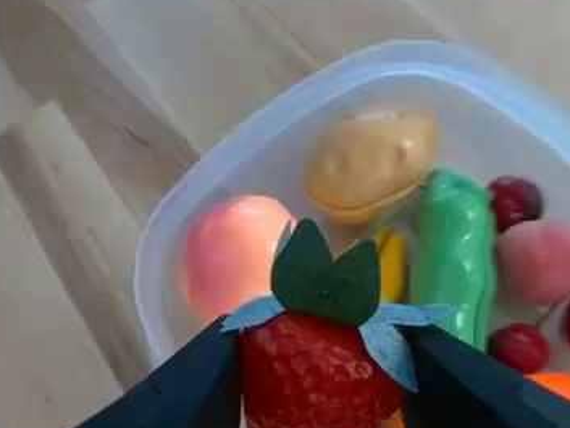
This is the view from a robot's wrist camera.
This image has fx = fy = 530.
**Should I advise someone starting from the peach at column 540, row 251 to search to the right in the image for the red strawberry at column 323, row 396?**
No.

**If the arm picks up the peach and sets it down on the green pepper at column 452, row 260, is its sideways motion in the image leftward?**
Yes.

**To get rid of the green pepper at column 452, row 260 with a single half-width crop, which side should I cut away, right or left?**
Right.

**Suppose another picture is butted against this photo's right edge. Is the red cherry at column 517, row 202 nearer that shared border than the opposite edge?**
Yes.

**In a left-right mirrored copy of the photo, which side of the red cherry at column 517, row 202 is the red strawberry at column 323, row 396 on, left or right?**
Right.

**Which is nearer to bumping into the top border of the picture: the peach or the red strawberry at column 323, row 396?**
The peach.

